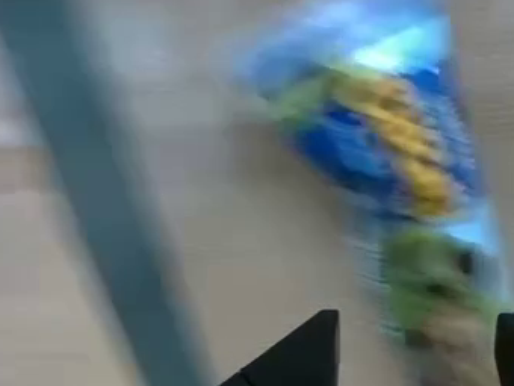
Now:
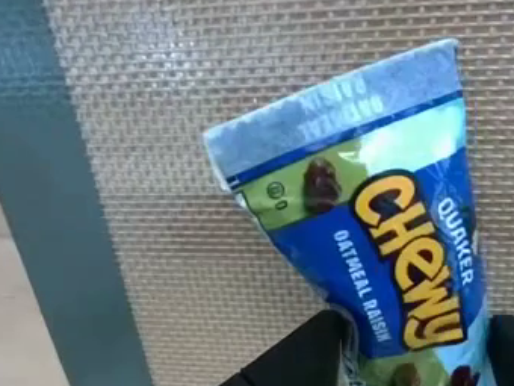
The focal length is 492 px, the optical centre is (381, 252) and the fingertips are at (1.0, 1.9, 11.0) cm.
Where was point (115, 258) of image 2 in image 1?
[155, 190]
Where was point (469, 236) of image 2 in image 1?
[468, 130]
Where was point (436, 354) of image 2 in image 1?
[446, 232]
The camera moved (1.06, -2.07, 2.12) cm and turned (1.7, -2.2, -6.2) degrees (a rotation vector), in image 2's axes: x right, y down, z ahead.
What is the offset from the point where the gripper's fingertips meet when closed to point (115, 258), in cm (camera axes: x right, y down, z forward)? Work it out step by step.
Same point in image 1: (155, 190)
Lens distortion: small
Corrected for the turn = (155, 190) rotated by (-1.7, 2.2, 6.2) degrees = (185, 183)
Disparity in y = 183 - 258 = -75 px
Pixels from centre = 183 - 252 = -69 px
Depth = (focal length * move down - pixels from centre * move ahead) / disparity = (492 * (-2.07) - (-69) * 2.12) / (-75) = (-1018.44 - (-146.28)) / (-75) = -872.16 / (-75) = 11.6 cm
Right of the camera = (x - centre x) * depth / focal length = (115 - 381) * 11.6 / 492 = -6.3 cm
Down from the camera = (y - centre y) * depth / focal length = (258 - 252) * 11.6 / 492 = 0.1 cm
Offset = (right, down, depth) - fingertips = (-6.3, 0.1, 11.6) - (1.0, 1.9, 11.0) = (-7.3, -1.8, 0.6) cm
Would closing now pinch that exact spot? no
